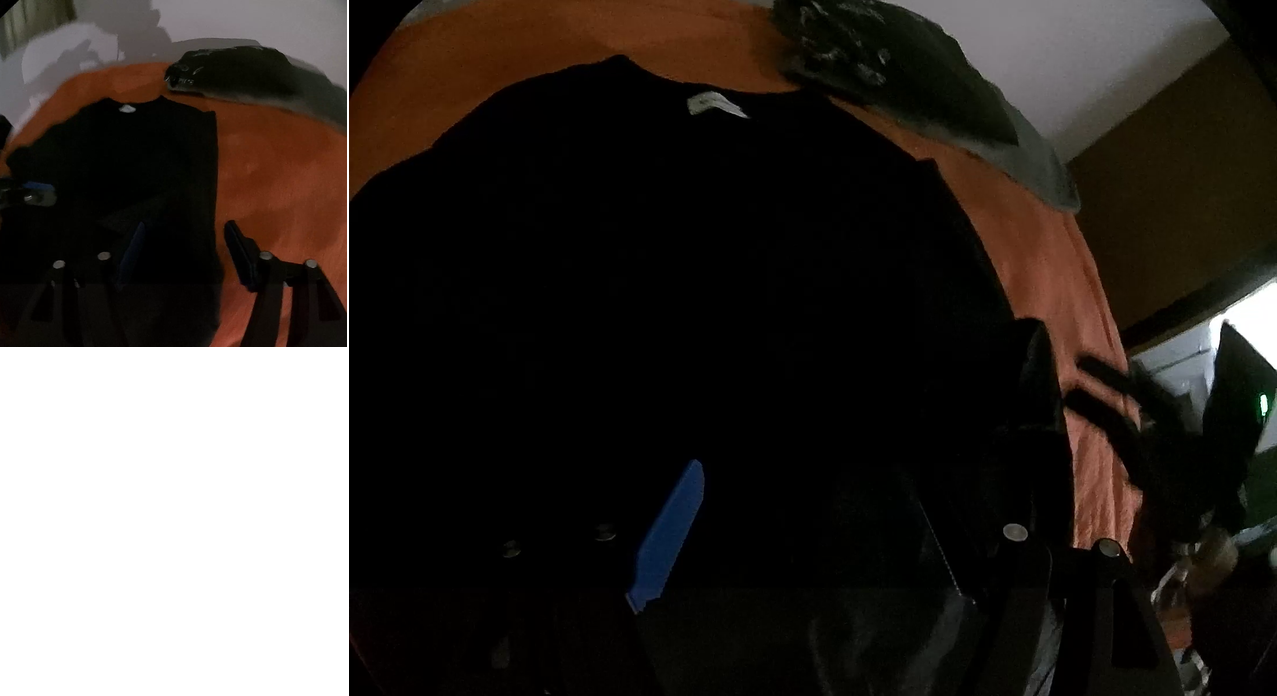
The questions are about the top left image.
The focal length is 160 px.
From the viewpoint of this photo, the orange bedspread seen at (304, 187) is 17 cm away.
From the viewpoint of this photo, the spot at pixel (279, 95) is 25 cm away.
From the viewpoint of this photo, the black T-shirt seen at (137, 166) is 22 cm away.
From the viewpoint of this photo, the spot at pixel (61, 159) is 26 cm away.
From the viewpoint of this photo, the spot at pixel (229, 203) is 18 cm away.
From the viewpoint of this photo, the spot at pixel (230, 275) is 14 cm away.
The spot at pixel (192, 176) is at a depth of 20 cm.
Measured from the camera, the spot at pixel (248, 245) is 8 cm away.
